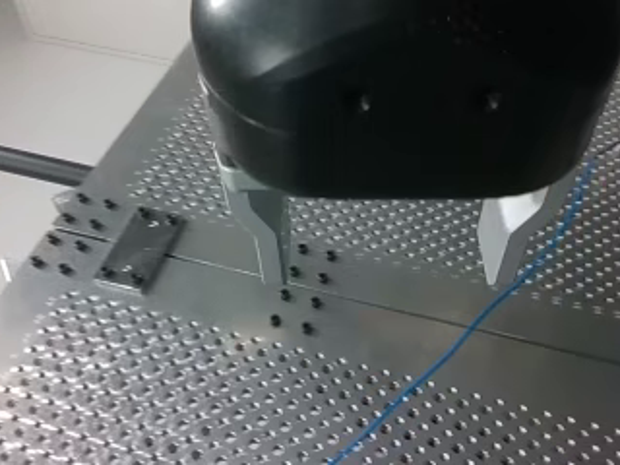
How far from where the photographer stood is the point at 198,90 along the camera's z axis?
78.7 centimetres

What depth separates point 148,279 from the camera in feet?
1.872

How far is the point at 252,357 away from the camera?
0.520m

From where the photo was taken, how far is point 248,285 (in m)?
0.572

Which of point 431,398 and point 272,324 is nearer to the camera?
point 431,398

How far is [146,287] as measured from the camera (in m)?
0.569

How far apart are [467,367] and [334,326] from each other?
125 millimetres

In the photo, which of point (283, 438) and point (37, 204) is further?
point (37, 204)

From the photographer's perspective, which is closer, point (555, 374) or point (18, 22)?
point (555, 374)

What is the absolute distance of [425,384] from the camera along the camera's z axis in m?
0.502

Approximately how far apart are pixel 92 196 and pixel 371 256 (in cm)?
30.5

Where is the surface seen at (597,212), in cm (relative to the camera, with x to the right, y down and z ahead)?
(32.1, -2.3, 64.4)

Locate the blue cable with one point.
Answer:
[469,330]

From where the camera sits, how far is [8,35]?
2110 mm

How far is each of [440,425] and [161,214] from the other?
351 mm

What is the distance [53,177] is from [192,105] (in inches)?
7.38

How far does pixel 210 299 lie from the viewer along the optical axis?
56.1 centimetres

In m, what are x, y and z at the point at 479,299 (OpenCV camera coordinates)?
(0.165, 0.065, 0.563)
